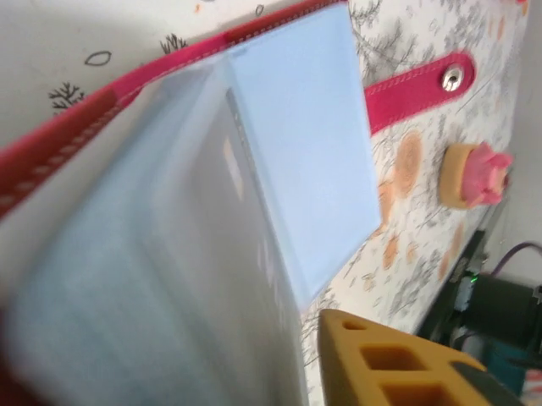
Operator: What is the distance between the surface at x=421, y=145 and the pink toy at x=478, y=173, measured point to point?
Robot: Roughly 0.064 m.
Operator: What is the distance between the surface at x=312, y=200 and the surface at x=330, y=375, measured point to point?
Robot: Roughly 0.061 m.
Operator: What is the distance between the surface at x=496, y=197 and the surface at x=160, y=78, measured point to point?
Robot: Roughly 0.266 m.
